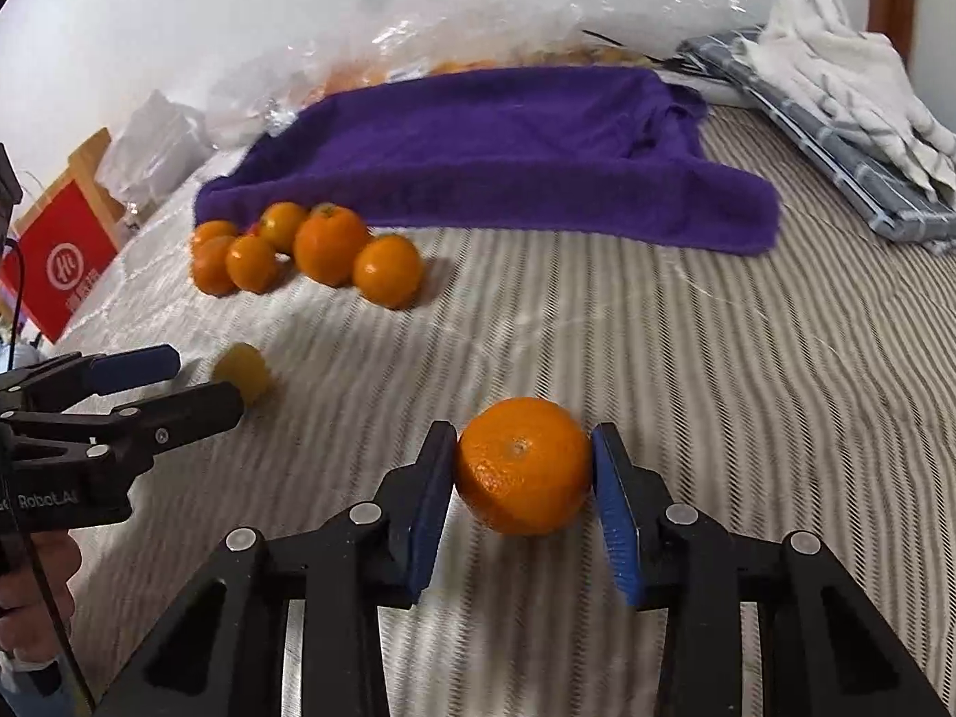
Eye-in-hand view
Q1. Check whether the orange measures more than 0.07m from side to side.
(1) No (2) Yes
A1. (1)

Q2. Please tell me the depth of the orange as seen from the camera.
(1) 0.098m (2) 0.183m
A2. (1)

